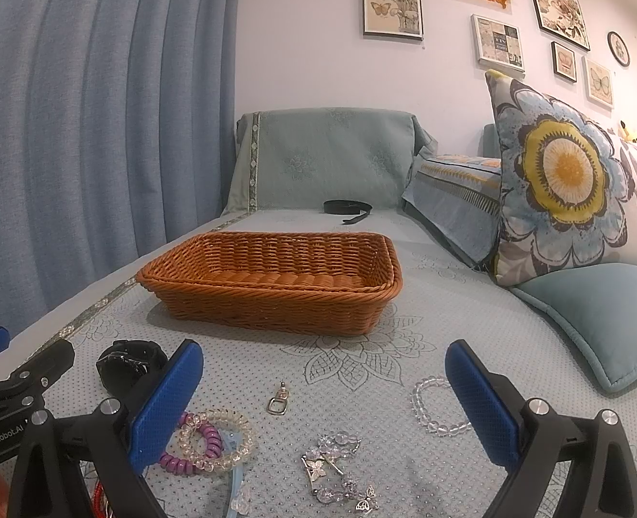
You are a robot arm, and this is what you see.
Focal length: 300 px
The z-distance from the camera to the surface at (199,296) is 28 cm.
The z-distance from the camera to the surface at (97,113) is 52 cm.
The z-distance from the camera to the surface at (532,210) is 37 cm.
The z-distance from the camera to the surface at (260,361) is 25 cm.
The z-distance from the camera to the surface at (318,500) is 13 cm.
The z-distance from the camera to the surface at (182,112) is 82 cm.
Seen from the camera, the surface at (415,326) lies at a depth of 31 cm.
